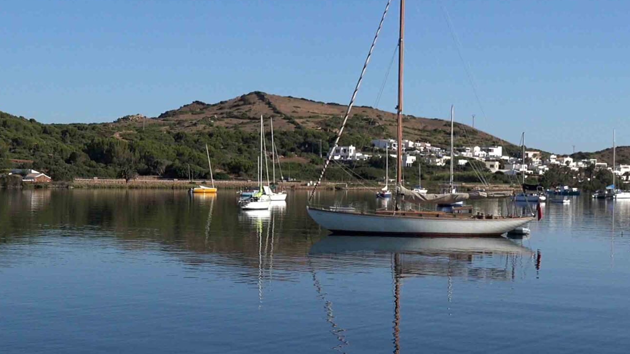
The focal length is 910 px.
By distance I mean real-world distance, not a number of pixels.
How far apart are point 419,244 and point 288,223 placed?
19155 millimetres

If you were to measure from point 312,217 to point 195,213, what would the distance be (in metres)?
26.0

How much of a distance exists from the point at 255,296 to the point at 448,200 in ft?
93.4

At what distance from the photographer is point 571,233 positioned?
51817 mm

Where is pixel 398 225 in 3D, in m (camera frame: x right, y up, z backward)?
(4.04, -2.37, -44.02)

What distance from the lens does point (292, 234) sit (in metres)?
47.6

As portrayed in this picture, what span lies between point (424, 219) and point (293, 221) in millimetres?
18894

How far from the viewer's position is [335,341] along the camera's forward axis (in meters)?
16.6

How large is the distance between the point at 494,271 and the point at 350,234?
16.6 m

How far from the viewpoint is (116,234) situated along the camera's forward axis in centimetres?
4442

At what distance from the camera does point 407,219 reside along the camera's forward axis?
4360cm

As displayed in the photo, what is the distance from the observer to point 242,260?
32598 mm

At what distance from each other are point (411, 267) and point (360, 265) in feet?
5.63

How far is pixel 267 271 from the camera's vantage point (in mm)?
28918

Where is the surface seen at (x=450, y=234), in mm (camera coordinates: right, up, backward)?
(6588, -2833, -44181)

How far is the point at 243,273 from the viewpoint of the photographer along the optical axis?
2846cm

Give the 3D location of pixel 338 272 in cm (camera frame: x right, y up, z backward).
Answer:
(73, -303, -2871)

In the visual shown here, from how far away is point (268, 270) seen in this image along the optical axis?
1157 inches
